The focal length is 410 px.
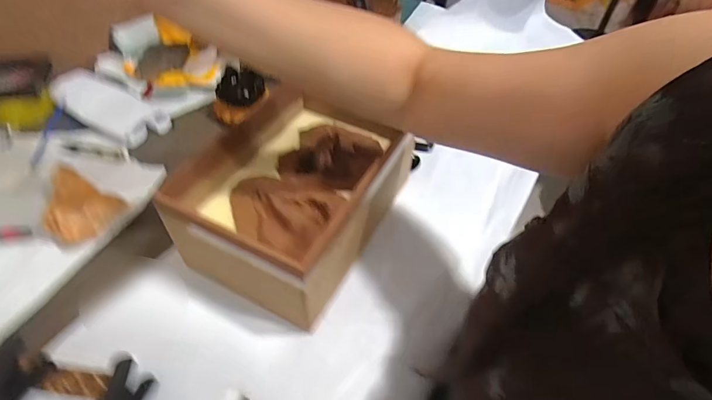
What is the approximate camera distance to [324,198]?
1.537 feet

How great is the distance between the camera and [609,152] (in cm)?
22.9

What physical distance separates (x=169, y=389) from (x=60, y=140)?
0.434 meters

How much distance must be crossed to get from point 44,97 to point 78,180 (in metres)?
0.244

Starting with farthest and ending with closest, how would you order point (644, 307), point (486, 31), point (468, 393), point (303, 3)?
point (486, 31) → point (303, 3) → point (468, 393) → point (644, 307)

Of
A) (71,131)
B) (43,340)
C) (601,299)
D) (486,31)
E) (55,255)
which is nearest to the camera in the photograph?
(601,299)

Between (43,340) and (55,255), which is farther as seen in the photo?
(55,255)

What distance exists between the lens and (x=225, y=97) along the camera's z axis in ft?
1.988

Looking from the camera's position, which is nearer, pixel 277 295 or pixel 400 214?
pixel 277 295

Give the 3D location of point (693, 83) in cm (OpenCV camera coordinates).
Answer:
(16.4, -5.7, 19.9)

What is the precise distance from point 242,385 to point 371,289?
0.160 metres

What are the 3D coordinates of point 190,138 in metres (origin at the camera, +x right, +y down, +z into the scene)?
(-0.257, -0.096, 0.636)

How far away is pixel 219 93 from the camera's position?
0.602 meters

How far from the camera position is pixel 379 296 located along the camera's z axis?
45.2 cm

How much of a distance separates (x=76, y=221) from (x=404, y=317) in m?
0.383

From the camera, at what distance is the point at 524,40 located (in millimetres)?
911

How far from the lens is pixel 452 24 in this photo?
807 millimetres

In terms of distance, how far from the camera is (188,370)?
1.293 feet

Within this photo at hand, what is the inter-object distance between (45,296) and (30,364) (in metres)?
0.093

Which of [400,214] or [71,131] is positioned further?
[71,131]

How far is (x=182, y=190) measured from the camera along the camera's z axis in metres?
0.409

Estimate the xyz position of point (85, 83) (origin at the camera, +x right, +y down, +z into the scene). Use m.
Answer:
(-0.431, -0.186, 0.651)
